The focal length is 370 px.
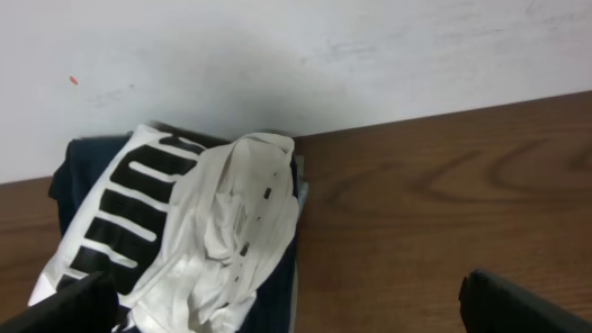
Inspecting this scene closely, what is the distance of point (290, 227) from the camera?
0.346m

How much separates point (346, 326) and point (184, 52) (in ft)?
1.091

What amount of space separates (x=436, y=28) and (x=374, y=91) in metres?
0.103

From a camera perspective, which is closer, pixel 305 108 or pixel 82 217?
pixel 82 217

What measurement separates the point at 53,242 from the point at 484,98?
60.5 cm

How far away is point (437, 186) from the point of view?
0.465 m

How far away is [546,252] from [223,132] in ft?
1.344

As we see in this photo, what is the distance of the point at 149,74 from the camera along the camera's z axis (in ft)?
1.255

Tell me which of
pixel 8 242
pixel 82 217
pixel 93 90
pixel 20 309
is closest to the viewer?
pixel 82 217

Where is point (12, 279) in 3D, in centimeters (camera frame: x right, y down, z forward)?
(-35.6, 14.2, 45.0)

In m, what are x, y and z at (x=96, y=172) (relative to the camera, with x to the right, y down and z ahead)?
(-0.226, 0.007, 0.408)

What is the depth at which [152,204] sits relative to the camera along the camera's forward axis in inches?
13.32

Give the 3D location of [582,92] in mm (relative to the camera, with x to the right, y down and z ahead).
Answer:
(404, -104, 515)

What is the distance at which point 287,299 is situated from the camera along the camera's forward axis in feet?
1.267

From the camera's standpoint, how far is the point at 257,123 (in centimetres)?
47.6

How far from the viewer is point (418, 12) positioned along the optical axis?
1.181 feet

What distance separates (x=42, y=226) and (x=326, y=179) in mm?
388

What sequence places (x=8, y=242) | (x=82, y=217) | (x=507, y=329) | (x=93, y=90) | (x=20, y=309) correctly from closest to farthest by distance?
(x=507, y=329), (x=82, y=217), (x=93, y=90), (x=20, y=309), (x=8, y=242)

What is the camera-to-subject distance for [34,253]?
1.524 feet

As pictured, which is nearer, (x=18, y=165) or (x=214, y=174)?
(x=214, y=174)

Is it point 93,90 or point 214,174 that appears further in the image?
point 93,90

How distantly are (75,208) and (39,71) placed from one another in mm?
151

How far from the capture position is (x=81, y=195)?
405 millimetres
